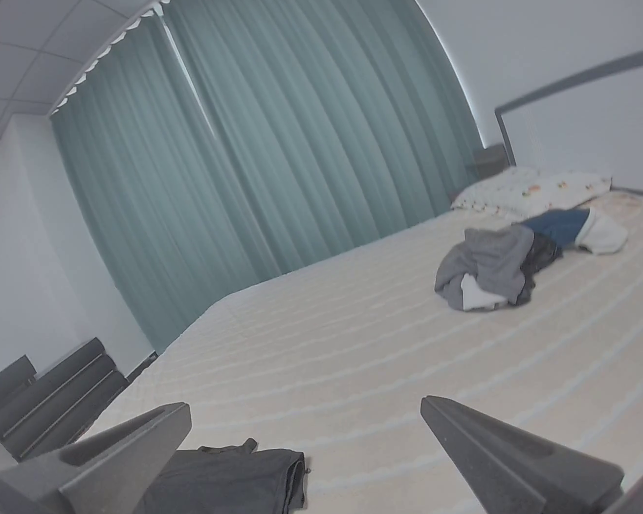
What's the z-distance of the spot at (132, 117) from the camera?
Its depth is about 161.5 centimetres.
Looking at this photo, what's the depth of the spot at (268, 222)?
It's about 178.7 centimetres away.
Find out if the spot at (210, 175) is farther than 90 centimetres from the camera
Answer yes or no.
yes
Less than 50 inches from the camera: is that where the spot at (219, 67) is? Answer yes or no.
no
